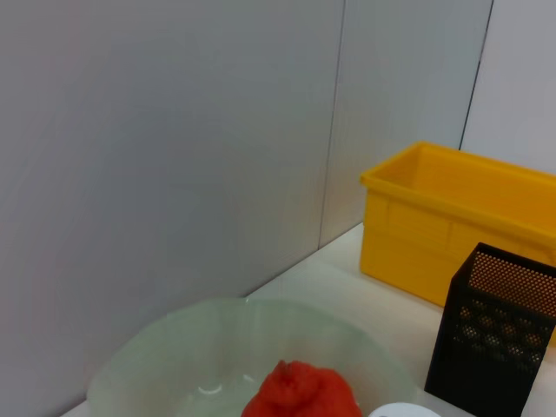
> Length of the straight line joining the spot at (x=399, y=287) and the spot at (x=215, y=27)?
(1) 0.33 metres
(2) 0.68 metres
1
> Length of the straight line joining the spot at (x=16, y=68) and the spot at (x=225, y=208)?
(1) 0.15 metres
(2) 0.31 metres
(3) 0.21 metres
3
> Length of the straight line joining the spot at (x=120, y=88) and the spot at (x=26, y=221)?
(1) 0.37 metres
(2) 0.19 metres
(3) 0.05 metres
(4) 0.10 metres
4
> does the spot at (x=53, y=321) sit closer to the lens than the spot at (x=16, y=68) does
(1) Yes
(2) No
2
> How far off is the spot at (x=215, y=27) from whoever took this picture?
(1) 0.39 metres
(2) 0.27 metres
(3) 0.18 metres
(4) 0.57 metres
1
